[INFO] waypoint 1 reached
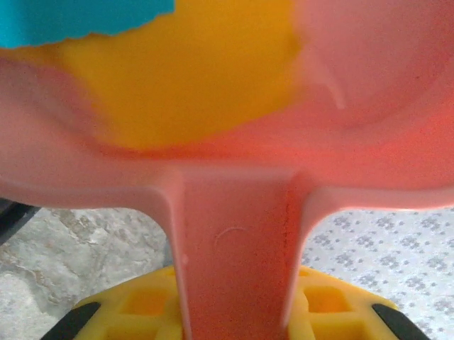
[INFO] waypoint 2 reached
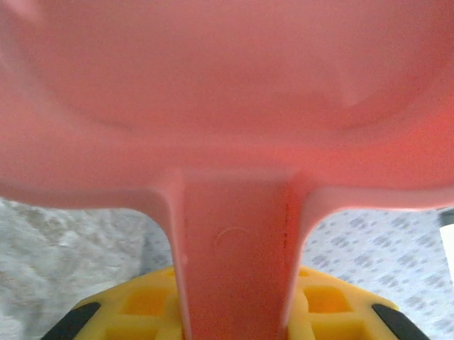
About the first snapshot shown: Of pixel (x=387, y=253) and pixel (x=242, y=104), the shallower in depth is pixel (x=242, y=104).
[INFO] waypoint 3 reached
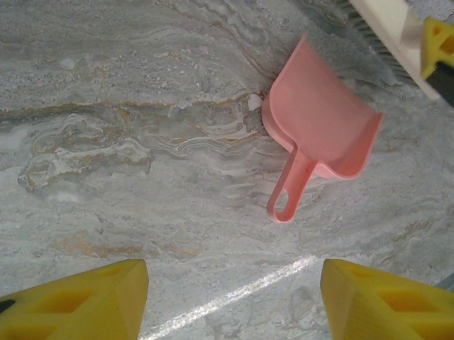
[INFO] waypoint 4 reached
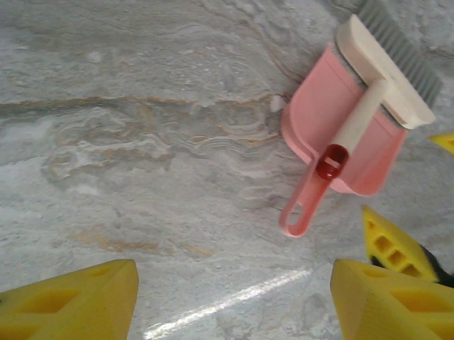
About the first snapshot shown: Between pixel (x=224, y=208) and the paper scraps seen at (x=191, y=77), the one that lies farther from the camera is the paper scraps seen at (x=191, y=77).
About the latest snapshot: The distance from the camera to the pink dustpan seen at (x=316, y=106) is 30.5 cm.
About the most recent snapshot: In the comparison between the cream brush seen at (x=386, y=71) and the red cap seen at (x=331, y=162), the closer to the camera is the red cap.
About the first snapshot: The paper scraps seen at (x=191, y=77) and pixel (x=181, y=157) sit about 2.4 cm from each other.
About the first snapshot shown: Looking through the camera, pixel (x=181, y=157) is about 6.7 cm away.
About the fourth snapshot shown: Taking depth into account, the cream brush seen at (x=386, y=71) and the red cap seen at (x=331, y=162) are 14.8 cm apart.
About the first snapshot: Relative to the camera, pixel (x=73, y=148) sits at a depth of 6.8 cm.
